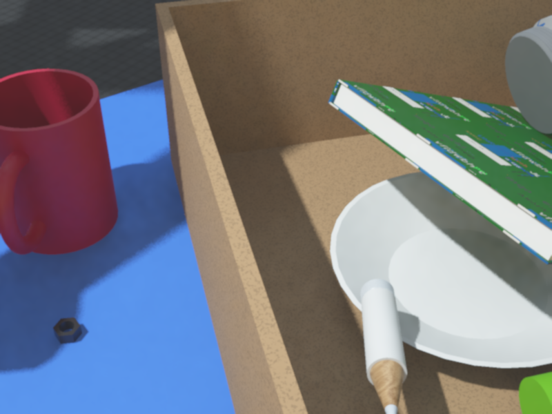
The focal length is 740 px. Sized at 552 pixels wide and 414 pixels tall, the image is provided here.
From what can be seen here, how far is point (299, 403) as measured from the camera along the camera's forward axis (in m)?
0.230

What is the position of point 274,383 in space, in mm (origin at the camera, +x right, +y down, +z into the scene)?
(-1, 57, 236)

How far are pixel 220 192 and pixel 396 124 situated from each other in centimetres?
11.6

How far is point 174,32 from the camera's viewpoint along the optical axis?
432mm

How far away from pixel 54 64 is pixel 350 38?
28.7 cm

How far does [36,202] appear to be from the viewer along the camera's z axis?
43.3 centimetres

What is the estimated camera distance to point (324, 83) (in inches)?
20.59

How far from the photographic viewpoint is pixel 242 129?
20.85 inches

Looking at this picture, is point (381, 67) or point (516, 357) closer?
point (516, 357)

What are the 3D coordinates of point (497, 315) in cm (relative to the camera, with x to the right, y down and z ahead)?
(12.4, 6.1, 41.2)

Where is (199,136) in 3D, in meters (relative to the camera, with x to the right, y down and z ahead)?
(-0.036, -0.033, 0.346)

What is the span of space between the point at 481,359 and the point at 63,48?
18.99 inches

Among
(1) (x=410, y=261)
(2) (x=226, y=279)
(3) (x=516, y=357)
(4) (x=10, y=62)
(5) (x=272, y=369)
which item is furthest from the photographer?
(4) (x=10, y=62)

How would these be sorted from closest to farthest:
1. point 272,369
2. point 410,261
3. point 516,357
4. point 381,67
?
point 272,369, point 516,357, point 410,261, point 381,67

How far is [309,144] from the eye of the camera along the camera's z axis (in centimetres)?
55.0

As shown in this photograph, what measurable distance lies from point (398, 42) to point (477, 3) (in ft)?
0.198

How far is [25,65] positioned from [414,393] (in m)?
0.457

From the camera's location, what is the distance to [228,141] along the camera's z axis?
53.3 centimetres

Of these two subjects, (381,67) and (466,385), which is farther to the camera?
(381,67)

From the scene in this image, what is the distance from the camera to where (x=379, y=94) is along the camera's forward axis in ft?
1.355

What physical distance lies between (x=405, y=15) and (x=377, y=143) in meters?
0.097

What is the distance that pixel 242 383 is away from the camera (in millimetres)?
320

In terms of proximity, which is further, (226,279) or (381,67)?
(381,67)
